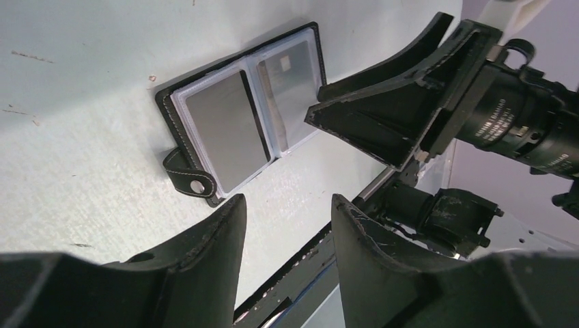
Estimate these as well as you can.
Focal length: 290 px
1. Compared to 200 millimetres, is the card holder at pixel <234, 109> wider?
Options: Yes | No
No
